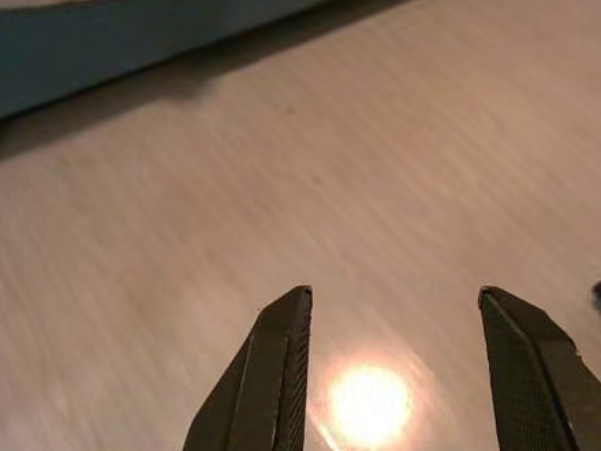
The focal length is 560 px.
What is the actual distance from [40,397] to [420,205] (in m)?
0.673

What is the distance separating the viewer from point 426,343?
853mm

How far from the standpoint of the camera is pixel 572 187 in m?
1.045

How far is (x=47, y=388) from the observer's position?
0.811m

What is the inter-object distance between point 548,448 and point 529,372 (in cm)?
1.2

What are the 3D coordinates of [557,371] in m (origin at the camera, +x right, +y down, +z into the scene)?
(0.037, 0.021, 0.077)

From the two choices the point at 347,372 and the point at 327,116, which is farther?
the point at 327,116

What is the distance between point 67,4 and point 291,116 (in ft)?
1.407

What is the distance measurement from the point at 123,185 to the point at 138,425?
0.424 meters

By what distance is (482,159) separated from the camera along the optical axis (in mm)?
1086

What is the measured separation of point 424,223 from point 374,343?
0.819 ft

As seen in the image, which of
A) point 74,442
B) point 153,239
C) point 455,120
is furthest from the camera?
point 455,120

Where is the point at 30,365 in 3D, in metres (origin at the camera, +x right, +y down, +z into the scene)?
(-0.385, 0.201, 0.829)

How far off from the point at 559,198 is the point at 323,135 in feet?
1.543

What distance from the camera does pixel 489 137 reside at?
112.7cm

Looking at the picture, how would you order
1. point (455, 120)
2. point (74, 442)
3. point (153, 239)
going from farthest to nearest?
point (455, 120) → point (153, 239) → point (74, 442)

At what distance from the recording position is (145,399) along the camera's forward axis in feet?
2.639

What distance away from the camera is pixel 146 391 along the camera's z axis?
0.811 metres

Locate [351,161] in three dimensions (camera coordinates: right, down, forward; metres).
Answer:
(0.099, -0.121, 1.064)

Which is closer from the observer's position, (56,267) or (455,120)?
(56,267)

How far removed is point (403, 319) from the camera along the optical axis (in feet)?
2.872

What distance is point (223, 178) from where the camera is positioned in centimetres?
102.8

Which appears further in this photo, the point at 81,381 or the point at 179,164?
the point at 179,164
